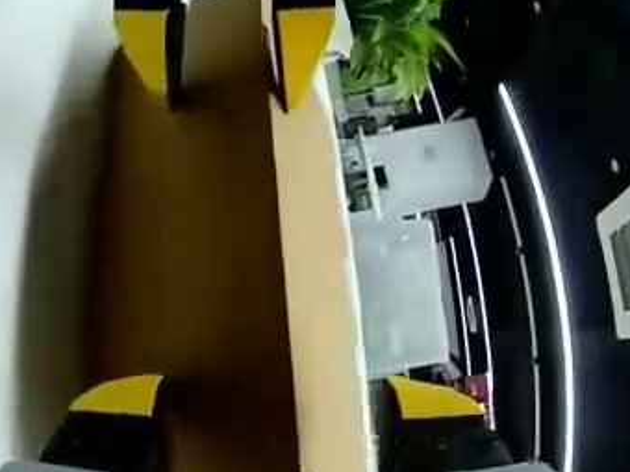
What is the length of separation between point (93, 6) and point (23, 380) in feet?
0.665

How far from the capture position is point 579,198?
3377mm

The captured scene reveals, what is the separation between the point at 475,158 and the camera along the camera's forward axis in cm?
544.3

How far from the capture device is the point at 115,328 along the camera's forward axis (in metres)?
0.133

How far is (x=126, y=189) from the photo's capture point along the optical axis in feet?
0.516

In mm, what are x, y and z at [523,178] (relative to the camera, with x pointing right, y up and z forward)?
(2772, 691, 4590)

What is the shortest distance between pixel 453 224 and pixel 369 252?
5.167 meters

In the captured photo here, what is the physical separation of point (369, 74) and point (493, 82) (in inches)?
188.35

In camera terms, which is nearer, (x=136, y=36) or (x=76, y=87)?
(x=136, y=36)

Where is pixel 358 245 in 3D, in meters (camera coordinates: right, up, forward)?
(0.132, -0.029, 1.179)

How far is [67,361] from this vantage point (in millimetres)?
134

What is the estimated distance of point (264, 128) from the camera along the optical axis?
0.468 ft

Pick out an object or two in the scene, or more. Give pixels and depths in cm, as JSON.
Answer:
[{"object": "green plant", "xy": [399, 15], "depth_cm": 60.6}, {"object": "box", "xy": [221, 254], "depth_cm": 12.7}]

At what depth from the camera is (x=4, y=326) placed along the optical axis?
10.7 cm

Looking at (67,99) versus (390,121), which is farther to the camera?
(390,121)

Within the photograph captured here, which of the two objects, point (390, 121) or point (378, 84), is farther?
point (390, 121)

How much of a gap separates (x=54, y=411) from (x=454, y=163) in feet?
19.477

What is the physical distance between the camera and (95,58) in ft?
0.571
